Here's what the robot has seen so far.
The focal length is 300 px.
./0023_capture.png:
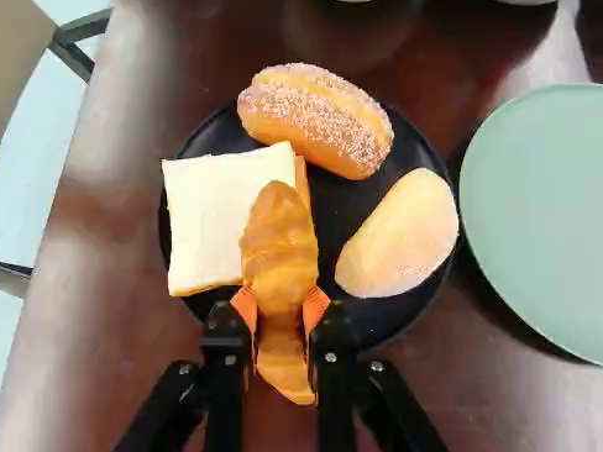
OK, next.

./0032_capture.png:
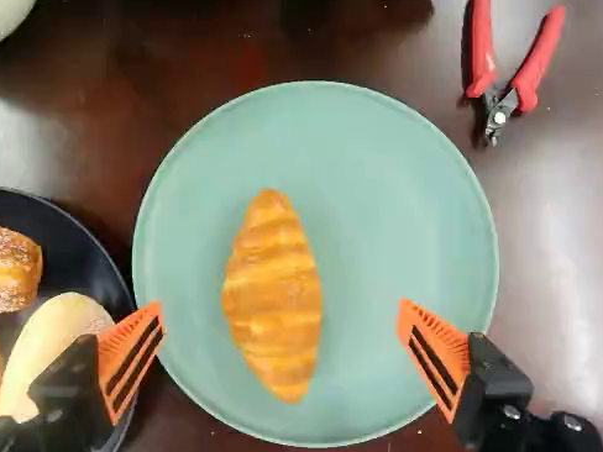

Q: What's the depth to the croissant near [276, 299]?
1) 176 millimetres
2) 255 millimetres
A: 1
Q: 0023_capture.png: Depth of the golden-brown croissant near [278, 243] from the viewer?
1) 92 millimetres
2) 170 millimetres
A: 2
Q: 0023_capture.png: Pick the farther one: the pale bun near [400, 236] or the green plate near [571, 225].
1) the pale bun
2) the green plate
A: 2
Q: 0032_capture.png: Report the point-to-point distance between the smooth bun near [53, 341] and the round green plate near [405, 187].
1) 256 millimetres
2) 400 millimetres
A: 1
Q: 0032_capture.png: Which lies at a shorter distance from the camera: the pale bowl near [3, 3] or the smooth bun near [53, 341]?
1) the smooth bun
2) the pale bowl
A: 1
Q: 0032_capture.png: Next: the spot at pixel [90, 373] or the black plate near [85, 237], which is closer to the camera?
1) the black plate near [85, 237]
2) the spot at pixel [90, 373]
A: 2
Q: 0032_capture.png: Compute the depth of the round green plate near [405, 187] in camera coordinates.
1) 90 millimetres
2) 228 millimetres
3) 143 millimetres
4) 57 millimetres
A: 2
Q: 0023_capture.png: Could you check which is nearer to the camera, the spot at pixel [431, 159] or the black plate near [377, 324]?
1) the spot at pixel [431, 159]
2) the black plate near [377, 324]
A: 2
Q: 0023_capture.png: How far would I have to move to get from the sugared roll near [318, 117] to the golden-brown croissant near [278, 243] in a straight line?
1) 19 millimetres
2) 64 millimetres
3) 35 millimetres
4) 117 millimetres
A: 4
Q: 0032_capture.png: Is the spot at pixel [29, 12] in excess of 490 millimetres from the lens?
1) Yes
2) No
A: 2
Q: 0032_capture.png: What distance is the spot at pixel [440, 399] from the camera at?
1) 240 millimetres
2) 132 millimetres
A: 2
